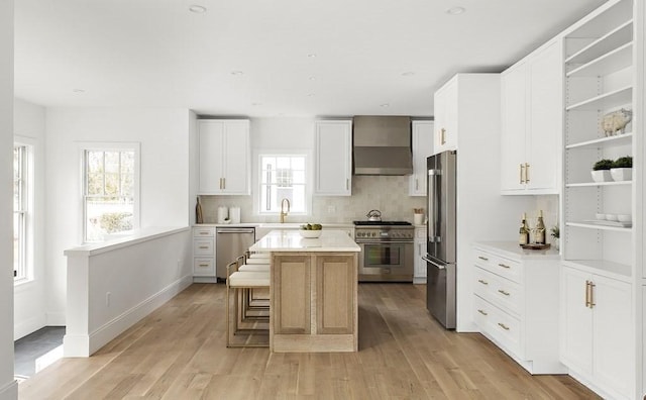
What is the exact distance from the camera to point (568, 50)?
338 cm

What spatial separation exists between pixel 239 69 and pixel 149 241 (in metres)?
2.25

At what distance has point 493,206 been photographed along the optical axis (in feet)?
15.2

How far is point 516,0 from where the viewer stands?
3127mm

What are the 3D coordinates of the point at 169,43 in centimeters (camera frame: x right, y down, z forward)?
(-130, -132, 402)

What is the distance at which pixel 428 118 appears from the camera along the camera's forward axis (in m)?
7.65

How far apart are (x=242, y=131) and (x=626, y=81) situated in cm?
536

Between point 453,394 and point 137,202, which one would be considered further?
point 137,202

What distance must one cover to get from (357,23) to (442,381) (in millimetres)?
2669

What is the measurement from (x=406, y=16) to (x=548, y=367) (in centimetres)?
275

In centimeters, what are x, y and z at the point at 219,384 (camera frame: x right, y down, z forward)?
(-72, 128, 331)

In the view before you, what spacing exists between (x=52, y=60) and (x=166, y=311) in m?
2.88

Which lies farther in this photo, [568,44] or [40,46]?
[40,46]

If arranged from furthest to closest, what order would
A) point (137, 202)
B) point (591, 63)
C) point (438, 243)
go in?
point (137, 202) → point (438, 243) → point (591, 63)

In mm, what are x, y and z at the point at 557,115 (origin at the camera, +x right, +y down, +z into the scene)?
(1728, -621, 3498)

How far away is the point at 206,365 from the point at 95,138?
14.9 feet

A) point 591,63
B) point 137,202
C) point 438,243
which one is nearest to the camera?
point 591,63

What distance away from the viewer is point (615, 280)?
9.09 ft

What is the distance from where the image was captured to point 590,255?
132 inches

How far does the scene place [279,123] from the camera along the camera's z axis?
777cm

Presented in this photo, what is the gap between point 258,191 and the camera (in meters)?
7.78

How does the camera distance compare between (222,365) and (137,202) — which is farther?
(137,202)

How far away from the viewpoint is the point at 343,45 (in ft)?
13.3
